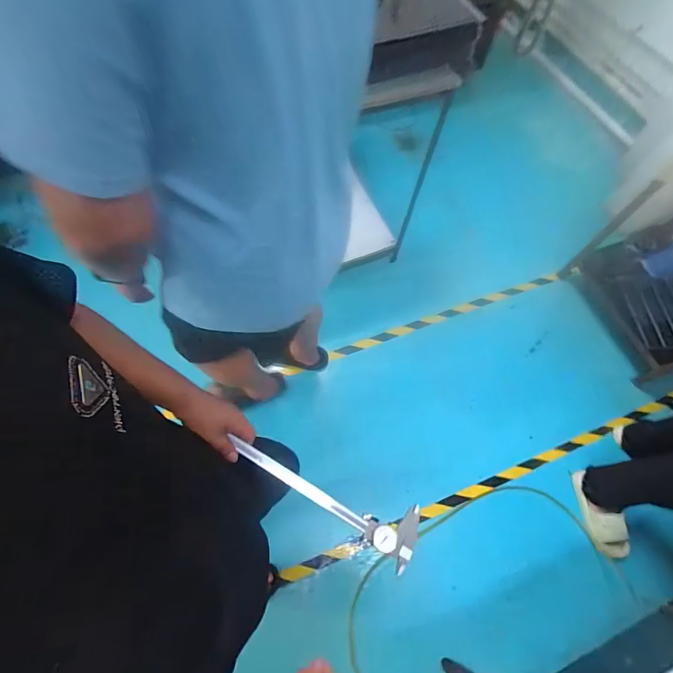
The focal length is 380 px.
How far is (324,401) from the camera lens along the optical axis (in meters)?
1.427

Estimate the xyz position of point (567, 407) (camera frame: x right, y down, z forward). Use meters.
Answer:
(0.913, 0.279, 1.486)

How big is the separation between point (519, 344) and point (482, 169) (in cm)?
81.8

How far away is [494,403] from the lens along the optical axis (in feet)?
4.705

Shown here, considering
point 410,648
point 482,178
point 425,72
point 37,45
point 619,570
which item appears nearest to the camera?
point 37,45

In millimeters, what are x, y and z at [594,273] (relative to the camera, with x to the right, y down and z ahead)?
(1102, -270, 1608)

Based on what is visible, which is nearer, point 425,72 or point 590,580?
point 425,72

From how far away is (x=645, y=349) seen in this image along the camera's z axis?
4.869ft

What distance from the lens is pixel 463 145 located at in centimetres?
168.0

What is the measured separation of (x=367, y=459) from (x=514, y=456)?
21.23 inches

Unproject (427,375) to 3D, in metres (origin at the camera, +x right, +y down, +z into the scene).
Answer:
(0.349, 0.148, 1.441)

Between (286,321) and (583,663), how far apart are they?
94.4cm

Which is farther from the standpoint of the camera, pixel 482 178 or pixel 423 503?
pixel 482 178

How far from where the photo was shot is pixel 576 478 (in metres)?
1.342

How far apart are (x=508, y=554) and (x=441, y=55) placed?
1473mm

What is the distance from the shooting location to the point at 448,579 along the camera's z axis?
1.194 meters

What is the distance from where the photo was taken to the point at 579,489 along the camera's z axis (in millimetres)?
1316

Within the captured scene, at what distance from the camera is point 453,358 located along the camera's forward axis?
57.33 inches

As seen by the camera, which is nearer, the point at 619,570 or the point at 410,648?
the point at 410,648

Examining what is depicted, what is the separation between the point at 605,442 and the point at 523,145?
1313mm

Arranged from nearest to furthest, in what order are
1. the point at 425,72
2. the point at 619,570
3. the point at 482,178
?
the point at 425,72, the point at 619,570, the point at 482,178

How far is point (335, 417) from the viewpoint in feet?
4.596

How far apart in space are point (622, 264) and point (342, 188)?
1.609 m
